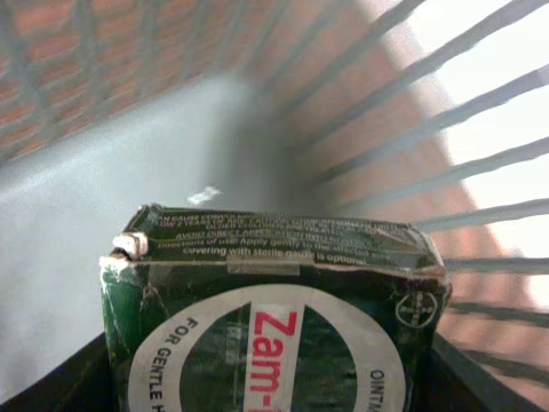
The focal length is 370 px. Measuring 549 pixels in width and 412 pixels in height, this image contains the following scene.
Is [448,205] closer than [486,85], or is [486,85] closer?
[486,85]

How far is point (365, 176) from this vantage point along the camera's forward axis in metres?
0.311

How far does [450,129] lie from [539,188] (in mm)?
60

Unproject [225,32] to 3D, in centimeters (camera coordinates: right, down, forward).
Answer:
(-3.6, -12.9, 27.4)

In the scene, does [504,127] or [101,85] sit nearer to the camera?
[504,127]

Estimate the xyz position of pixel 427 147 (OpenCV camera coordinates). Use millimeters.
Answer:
(104, -40, 257)

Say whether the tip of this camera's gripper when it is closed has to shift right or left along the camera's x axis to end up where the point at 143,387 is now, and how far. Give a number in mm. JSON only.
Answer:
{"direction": "left", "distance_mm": 20}

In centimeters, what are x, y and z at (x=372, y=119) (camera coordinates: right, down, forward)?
(7.2, -6.4, 27.9)

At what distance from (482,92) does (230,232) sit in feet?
0.669

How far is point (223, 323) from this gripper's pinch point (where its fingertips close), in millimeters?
34

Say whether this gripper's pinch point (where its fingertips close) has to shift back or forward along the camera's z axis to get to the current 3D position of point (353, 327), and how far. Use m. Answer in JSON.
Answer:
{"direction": "back", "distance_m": 0.028}

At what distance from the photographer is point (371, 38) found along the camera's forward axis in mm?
244

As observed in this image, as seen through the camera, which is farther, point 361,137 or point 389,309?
point 361,137

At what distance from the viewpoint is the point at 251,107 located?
349 mm

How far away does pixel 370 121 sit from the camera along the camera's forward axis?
11.07 inches

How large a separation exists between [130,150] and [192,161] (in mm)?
52

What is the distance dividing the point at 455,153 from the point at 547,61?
7.1 centimetres

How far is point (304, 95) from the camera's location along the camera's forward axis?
0.311 m

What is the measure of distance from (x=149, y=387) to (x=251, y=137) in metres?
0.296

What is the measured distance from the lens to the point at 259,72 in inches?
12.71

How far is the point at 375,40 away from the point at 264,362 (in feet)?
0.760

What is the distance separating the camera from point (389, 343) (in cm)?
6.8

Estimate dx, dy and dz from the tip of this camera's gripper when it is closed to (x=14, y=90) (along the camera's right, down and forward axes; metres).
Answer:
(-0.136, -0.096, 0.098)

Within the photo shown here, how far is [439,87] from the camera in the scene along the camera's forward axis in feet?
0.757

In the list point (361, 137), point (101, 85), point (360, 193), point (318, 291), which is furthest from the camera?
point (360, 193)

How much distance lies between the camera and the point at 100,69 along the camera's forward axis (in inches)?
8.76

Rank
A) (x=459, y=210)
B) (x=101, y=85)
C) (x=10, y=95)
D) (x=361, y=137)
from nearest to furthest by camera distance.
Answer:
(x=10, y=95) < (x=101, y=85) < (x=459, y=210) < (x=361, y=137)
